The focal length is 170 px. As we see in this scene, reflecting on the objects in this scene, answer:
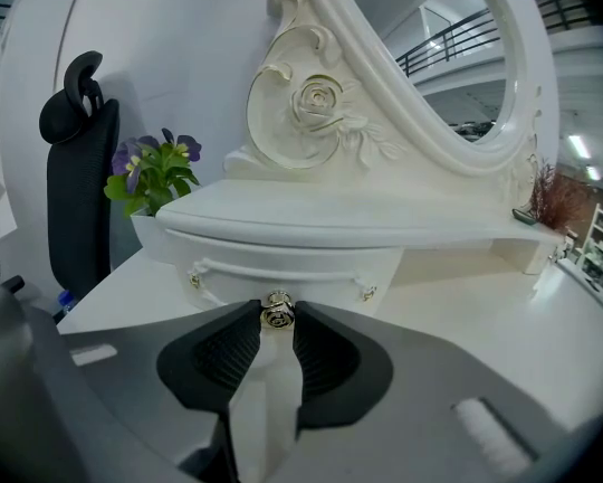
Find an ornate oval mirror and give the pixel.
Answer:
(428, 50)

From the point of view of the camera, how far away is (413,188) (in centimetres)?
23.5

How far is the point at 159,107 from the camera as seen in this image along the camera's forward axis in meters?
0.210

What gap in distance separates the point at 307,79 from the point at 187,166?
0.193 meters

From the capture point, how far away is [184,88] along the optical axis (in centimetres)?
19.9

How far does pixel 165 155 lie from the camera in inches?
6.04

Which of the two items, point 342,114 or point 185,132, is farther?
point 185,132

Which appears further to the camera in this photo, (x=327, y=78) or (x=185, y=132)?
(x=185, y=132)

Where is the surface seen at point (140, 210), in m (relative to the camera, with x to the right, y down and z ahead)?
(-0.206, -0.034, 0.158)

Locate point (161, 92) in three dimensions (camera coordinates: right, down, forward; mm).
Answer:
(-282, -300, 194)

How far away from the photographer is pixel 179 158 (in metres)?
0.164

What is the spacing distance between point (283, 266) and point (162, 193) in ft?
0.586

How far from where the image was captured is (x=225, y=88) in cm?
20.9

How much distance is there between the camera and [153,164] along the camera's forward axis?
0.143 meters

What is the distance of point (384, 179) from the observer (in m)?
0.230

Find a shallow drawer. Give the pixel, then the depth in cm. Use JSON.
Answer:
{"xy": [285, 270], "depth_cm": 11.1}

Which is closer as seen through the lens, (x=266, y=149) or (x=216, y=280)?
(x=216, y=280)

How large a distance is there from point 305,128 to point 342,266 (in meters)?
0.171

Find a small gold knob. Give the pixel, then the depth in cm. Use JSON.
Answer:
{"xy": [277, 314], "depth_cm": 10.9}

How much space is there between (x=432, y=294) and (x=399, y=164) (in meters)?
0.184
